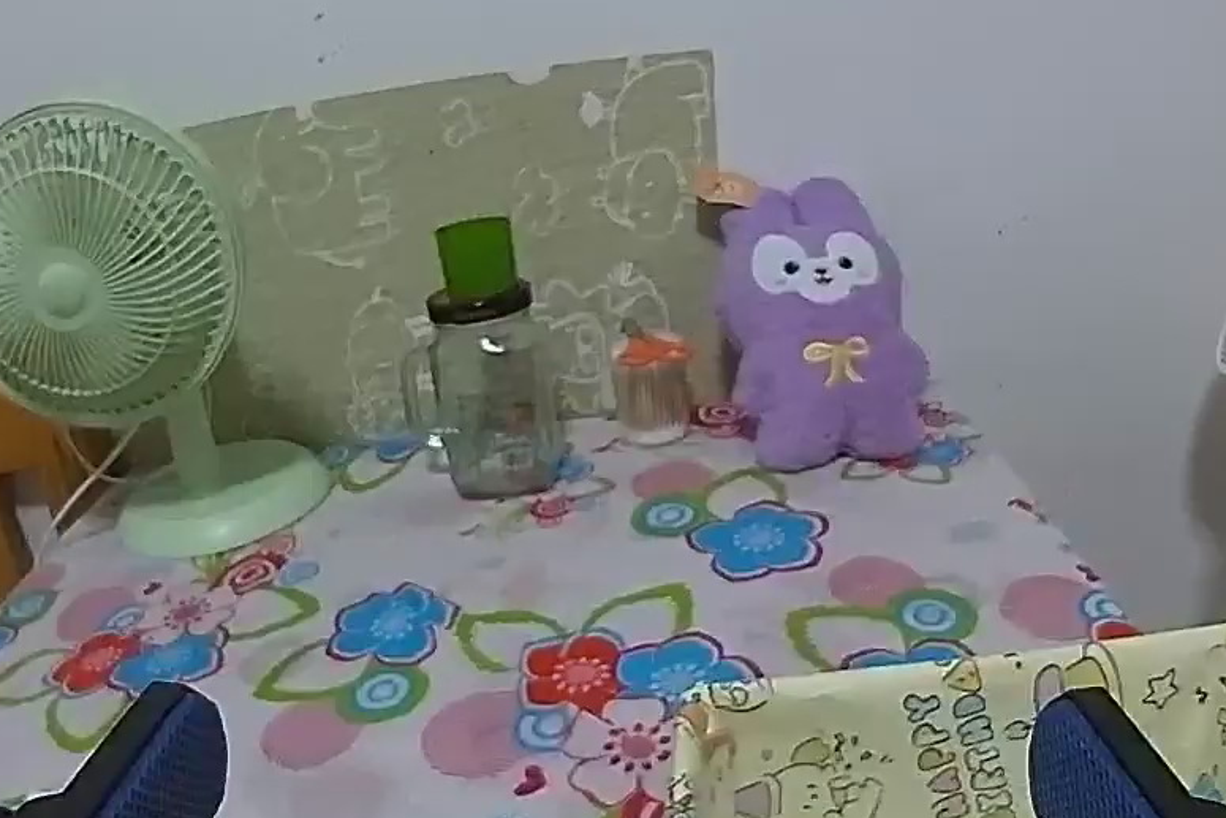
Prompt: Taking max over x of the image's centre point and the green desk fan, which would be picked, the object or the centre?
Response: the centre

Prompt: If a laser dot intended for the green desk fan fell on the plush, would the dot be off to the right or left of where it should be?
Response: right

